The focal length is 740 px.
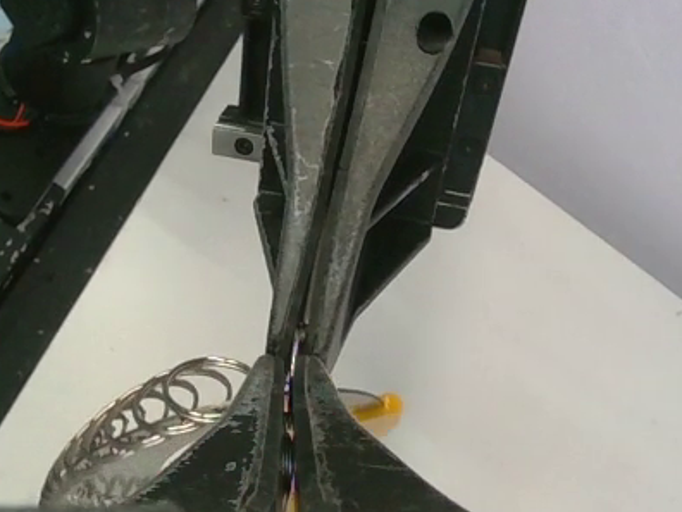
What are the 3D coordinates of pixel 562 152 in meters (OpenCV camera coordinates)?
(0.228, -0.106, 0.786)

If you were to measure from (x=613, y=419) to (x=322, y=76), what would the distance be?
56.6 cm

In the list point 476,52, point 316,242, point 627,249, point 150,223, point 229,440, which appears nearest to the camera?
point 229,440

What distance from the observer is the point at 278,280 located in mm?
156

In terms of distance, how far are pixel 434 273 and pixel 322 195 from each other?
1.490ft

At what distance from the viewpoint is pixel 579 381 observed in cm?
64.2

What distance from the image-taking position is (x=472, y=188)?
0.212 meters

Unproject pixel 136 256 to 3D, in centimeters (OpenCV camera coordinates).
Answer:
(-12.9, 0.0, 46.1)

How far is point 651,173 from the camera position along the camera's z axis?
779 mm

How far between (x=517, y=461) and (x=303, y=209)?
1.497 ft

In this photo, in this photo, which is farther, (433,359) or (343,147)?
(433,359)

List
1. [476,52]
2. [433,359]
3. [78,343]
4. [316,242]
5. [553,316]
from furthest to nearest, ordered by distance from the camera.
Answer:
[553,316] → [433,359] → [78,343] → [476,52] → [316,242]

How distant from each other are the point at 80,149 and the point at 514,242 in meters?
0.391

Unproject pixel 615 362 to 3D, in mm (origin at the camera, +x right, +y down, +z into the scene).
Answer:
(249, 98, 685)

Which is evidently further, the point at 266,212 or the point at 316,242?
the point at 266,212

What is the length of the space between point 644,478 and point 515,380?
149 mm

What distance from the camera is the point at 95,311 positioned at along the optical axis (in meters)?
0.428

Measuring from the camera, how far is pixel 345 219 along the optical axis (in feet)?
0.512

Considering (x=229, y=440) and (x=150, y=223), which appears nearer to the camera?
(x=229, y=440)

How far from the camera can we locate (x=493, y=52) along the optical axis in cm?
19.6

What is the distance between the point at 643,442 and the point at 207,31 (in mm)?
507

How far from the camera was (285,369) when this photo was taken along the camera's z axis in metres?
0.140

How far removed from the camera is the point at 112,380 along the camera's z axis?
413 mm
